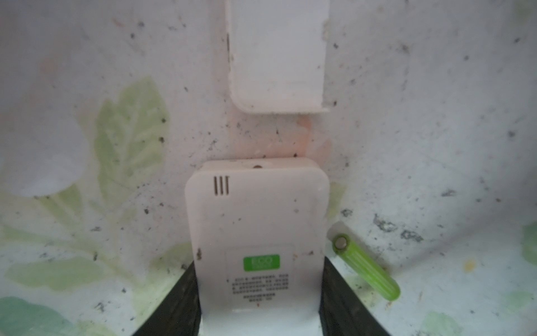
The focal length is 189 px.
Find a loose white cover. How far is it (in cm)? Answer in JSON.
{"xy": [279, 58], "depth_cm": 7.0}
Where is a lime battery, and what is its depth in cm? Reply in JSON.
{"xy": [366, 270], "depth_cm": 9.2}
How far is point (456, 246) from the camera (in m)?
0.101
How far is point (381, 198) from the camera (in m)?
0.091
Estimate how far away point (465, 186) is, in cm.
9.1
